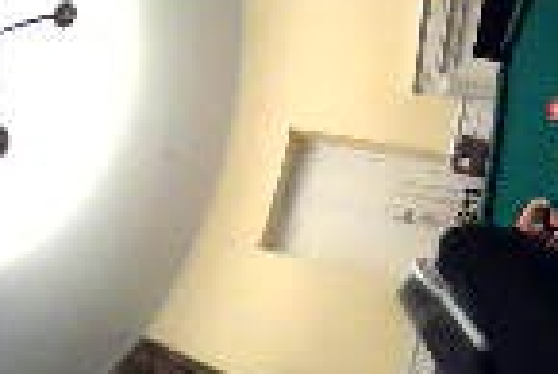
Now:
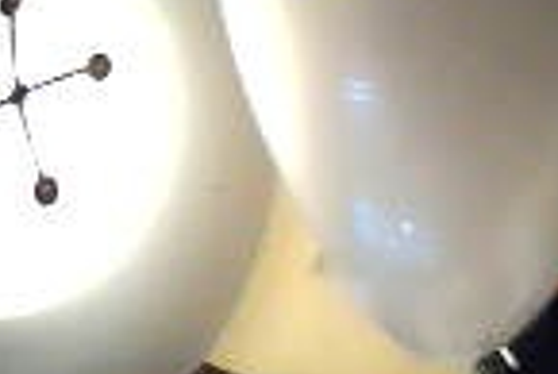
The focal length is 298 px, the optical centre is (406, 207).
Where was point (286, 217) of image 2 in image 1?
[232, 190]
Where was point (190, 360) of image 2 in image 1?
[129, 334]
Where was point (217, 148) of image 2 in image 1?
[167, 112]
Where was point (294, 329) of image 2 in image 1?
[235, 304]
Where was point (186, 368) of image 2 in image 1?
[125, 342]
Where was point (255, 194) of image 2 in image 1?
[202, 163]
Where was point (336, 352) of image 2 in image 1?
[278, 329]
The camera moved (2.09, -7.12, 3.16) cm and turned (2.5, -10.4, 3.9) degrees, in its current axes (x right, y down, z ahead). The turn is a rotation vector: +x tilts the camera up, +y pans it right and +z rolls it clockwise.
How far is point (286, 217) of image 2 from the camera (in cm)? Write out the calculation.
Match in image 1: (232, 190)
Lens distortion: too large to triangulate
Depth ≈ 390.2 cm
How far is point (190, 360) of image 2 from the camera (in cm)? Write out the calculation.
Match in image 1: (129, 334)
Lens distortion: too large to triangulate
Depth ≈ 262.0 cm
